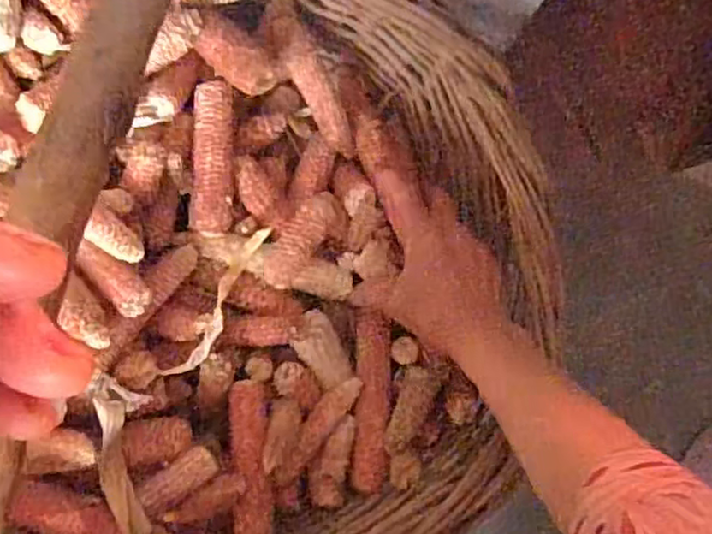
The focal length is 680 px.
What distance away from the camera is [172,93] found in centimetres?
48.1

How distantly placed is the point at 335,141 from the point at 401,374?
0.19 meters

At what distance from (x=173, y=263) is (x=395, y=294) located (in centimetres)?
16.0

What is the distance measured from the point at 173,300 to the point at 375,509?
0.22 meters

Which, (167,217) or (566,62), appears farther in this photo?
(566,62)

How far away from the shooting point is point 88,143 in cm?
23.6

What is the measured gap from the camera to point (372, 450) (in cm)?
52.1

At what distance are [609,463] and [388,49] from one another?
33.6cm

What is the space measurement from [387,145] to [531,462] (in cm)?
26.8

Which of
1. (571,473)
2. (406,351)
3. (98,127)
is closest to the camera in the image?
(98,127)

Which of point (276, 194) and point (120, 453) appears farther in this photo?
point (276, 194)

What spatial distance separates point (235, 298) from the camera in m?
0.50

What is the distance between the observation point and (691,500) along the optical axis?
286 mm

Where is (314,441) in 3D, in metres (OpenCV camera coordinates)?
(-0.031, 0.130, 0.501)

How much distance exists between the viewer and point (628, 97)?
2.090 ft

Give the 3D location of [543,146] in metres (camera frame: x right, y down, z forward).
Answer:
(0.185, -0.118, 0.687)

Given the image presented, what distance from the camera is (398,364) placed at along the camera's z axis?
0.53 m

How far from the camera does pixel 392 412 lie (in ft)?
1.70

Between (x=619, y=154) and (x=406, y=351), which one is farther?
(x=619, y=154)

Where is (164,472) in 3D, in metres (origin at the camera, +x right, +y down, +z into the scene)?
(-0.133, 0.144, 0.467)

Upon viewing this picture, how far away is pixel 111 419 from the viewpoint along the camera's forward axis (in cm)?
43.3

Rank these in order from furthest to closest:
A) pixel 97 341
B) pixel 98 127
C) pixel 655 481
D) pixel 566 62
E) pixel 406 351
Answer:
1. pixel 566 62
2. pixel 406 351
3. pixel 97 341
4. pixel 655 481
5. pixel 98 127

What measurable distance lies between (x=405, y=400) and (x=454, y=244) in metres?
0.13
